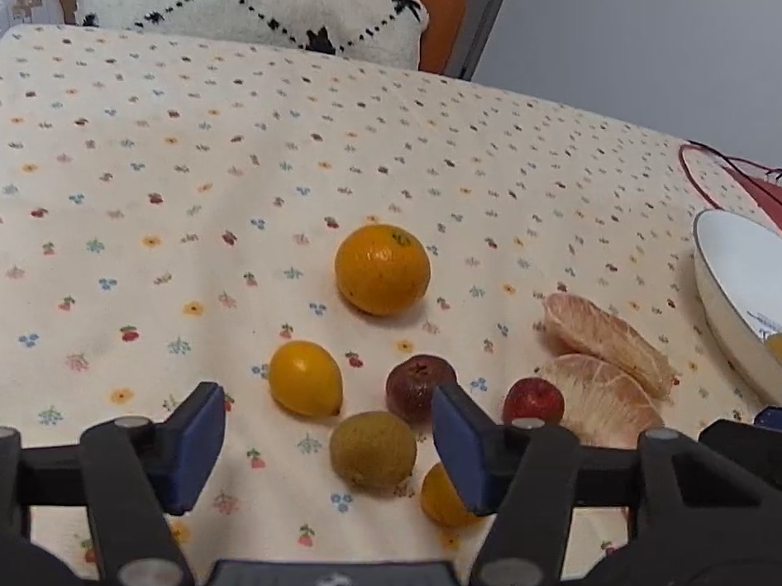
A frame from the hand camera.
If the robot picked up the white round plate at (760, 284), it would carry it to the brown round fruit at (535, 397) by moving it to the left in the frame.
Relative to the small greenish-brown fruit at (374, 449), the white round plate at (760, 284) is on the right in the image.
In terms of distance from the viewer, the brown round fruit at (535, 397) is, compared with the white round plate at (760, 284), closer.
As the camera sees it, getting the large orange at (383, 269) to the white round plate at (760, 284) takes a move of 12 in right, 1 in down and 5 in forward.
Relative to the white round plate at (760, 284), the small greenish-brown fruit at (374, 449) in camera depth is closer.
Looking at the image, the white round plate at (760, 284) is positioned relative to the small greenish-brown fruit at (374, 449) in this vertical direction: up.
